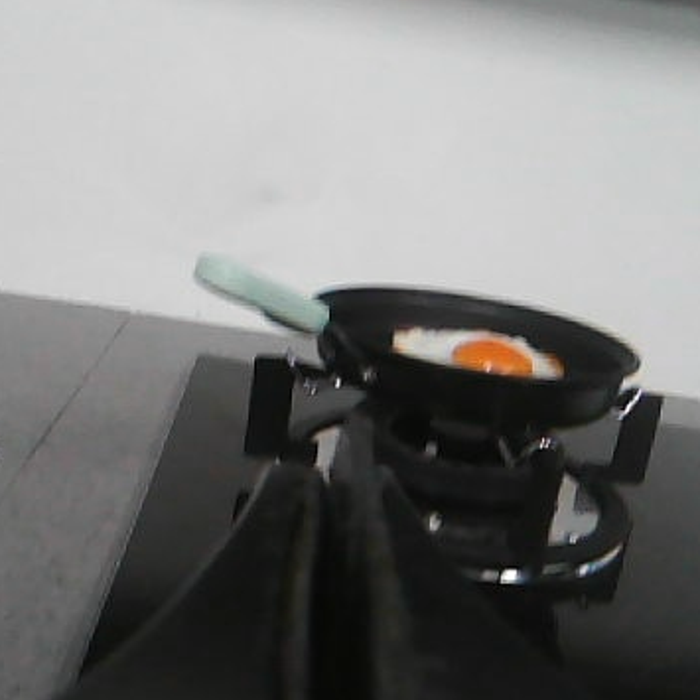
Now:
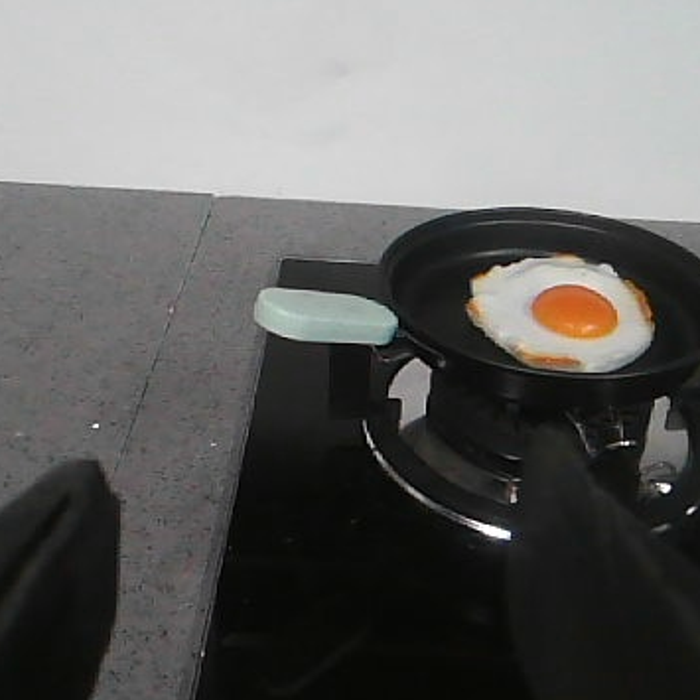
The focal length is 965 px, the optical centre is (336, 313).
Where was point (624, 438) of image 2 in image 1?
[543, 444]
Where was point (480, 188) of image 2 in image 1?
hidden
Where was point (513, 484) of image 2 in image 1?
[430, 517]
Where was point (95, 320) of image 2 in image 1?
[1, 378]
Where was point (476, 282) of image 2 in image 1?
[398, 337]
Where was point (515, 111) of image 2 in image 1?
[429, 252]
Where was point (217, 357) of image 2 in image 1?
[127, 416]
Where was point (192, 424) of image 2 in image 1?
[96, 460]
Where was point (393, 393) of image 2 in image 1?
[309, 443]
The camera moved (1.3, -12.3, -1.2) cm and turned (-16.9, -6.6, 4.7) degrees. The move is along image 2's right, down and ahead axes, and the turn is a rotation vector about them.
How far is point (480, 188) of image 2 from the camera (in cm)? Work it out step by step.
Match in image 1: hidden, so can't triangulate
Estimated depth ≈ 73.3 cm
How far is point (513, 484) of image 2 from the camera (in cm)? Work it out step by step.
Match in image 1: (430, 517)
Lens distortion: small
Without the rotation = (430, 517) rotated by (16.9, 6.6, -4.7) degrees = (547, 217)
Shift in y = 217 − 484 = -267 px
Pixels from centre = 217 − 313 = -96 px
Depth = (focal length × move down − pixels from centre × move ahead) ÷ shift = (965 × (-12.3) − (-96) × (-1.2)) ÷ (-267) = (-11869.5 − 115.2) ÷ (-267) = -11984.7 ÷ (-267) = 44.9 cm
